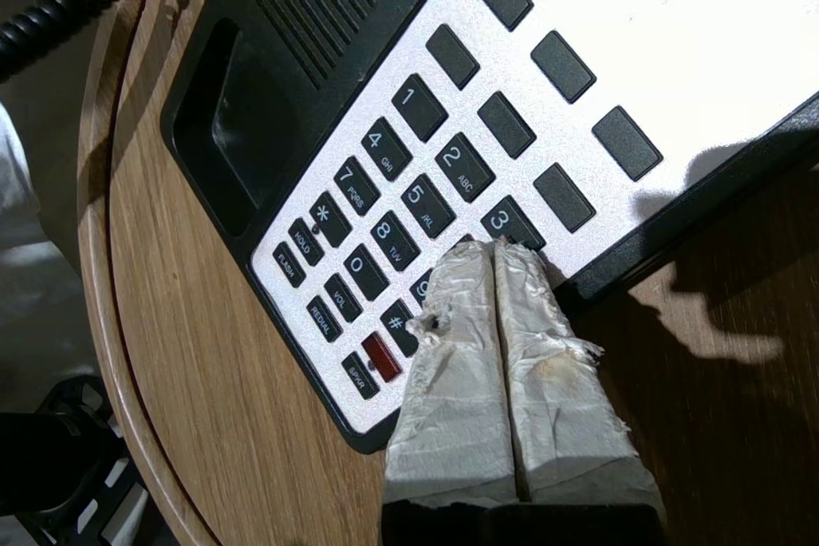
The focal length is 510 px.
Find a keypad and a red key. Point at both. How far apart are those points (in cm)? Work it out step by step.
Keypad: at (427, 206), depth ≈ 13.5 cm
Red key: at (384, 364), depth ≈ 15.8 cm
Difference across the image ≈ 4.7 cm
Depth difference = 15.8 - 13.5 = 2.3 cm
Straight-line distance = √(difference across the image² + depth difference²) = √(4.7² + 2.3²) = 5.2 cm
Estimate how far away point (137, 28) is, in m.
0.25
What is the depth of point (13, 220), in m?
0.42
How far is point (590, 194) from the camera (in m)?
0.11
